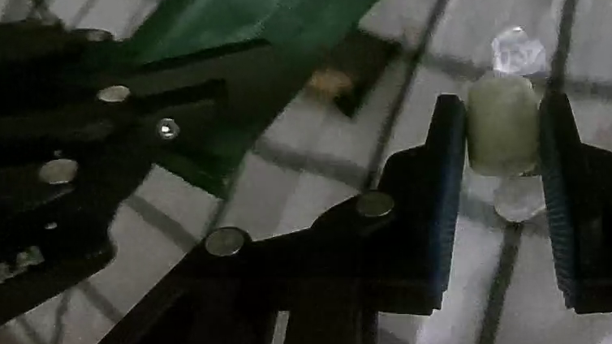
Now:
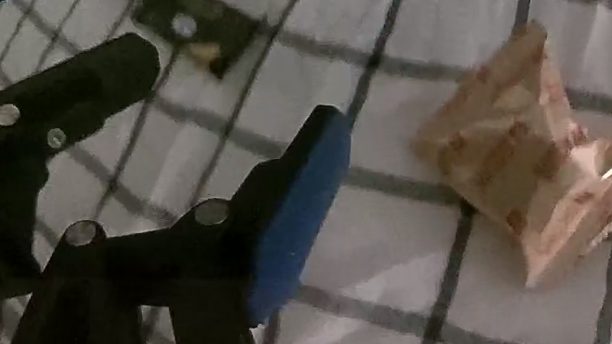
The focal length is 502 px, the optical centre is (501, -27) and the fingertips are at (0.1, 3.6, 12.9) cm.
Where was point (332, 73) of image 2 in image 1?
[505, 100]
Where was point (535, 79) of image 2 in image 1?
out of view
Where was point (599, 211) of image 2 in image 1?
out of view
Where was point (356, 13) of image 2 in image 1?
[519, 28]
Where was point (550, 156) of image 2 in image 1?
out of view
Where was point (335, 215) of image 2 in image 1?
[536, 276]
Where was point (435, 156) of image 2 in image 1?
out of view
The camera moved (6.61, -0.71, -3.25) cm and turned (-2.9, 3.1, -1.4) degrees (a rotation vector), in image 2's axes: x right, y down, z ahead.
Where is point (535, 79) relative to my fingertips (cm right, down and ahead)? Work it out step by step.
In image 1: out of view, so can't triangulate
Depth by eye ≈ 16.9 cm
Right of the camera = (x - centre x) × depth / focal length = (535 - 501) × 16.9 / 502 = 1.1 cm
Down from the camera = (y - centre y) × depth / focal length = (79 - (-27)) × 16.9 / 502 = 3.6 cm
From the fingertips = (right, down, depth) - fingertips = (1.1, 3.6, 16.9) - (0.1, 3.6, 12.9) = (1.0, 0.0, 4.0) cm
Between the fingers? no
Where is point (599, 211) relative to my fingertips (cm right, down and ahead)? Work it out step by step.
In image 1: out of view, so can't triangulate
Depth by eye ≈ 15.3 cm
Right of the camera ≈ 3.3 cm
Down from the camera ≈ 8.0 cm
From the fingertips = (right, down, depth) - fingertips = (3.3, 8.0, 15.3) - (0.1, 3.6, 12.9) = (3.2, 4.4, 2.4) cm
Between the fingers? no
